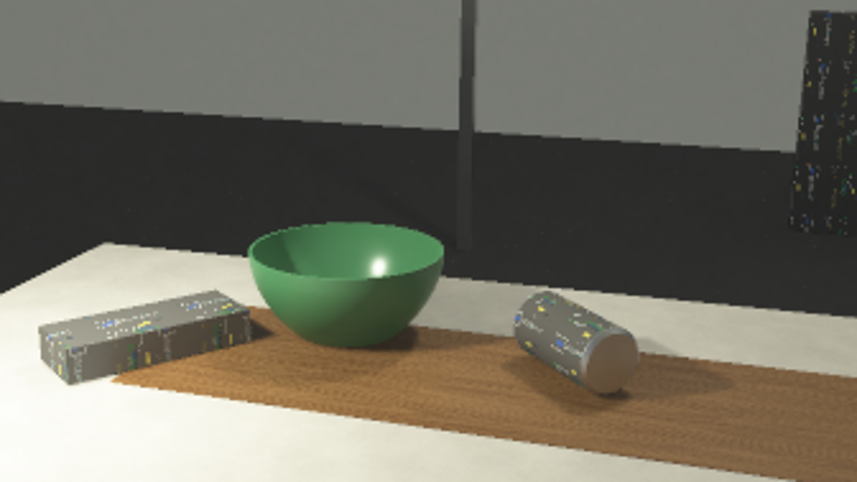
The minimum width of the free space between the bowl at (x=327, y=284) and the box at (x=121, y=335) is 1.8 cm.
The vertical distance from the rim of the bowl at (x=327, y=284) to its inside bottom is 8.6 cm.
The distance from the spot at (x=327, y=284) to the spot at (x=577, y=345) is 24.5 cm.
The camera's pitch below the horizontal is 16°.
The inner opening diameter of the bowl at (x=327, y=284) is 19.8 cm.
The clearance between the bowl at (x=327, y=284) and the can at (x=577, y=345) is 9.3 cm.
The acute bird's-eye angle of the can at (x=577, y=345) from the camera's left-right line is 63°.
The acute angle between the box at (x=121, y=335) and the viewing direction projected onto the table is 53°.
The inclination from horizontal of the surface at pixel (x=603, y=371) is 90°.
